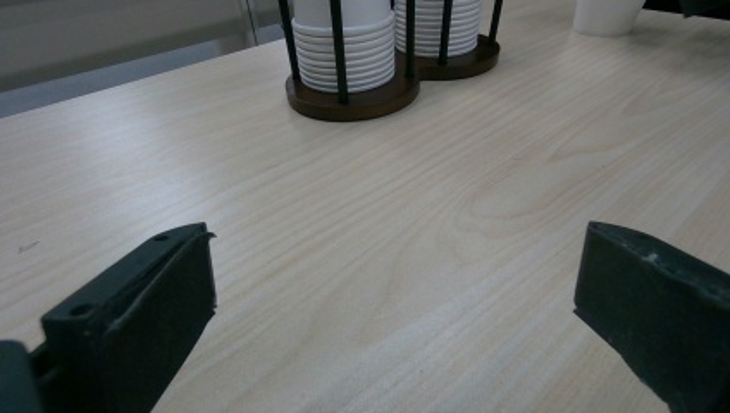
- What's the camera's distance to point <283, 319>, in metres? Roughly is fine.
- about 0.14 m
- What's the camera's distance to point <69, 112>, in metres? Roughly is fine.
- about 0.31 m
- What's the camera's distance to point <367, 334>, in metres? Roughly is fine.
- about 0.14 m
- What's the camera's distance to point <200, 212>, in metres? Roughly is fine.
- about 0.20 m
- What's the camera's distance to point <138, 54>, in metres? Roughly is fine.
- about 1.05 m
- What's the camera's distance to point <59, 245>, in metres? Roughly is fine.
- about 0.18 m
